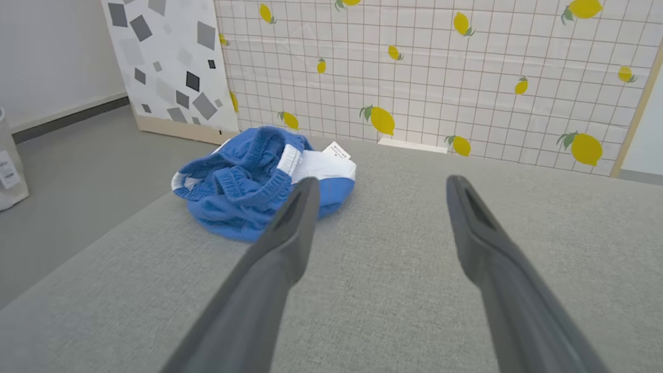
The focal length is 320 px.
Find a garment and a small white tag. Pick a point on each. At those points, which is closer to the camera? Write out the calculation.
Garment: pixel (235, 184), depth ≈ 30.3 cm
Small white tag: pixel (10, 174), depth ≈ 93.6 cm
Compare the depths: 30.3 < 93.6
Closer: garment
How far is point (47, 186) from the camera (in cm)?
106.3
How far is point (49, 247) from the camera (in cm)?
81.5
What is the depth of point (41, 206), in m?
0.966
